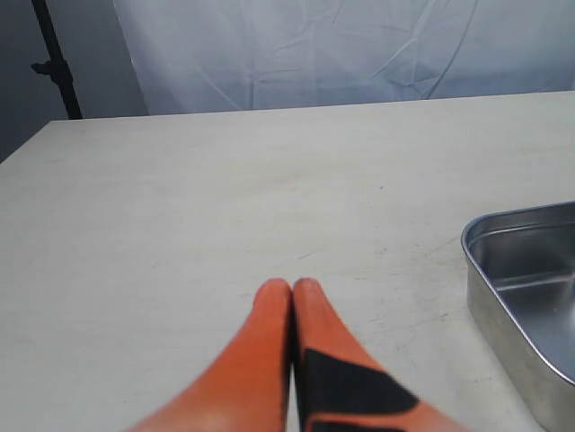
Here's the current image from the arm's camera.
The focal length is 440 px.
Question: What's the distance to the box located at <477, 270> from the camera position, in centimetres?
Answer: 27.9 cm

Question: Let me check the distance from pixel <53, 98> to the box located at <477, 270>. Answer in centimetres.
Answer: 81.0 cm

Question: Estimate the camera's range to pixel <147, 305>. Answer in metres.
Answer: 0.359 m

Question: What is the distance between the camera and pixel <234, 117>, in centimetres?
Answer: 65.9 cm

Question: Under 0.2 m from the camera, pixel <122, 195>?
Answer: no

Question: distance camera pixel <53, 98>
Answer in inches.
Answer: 32.6 in

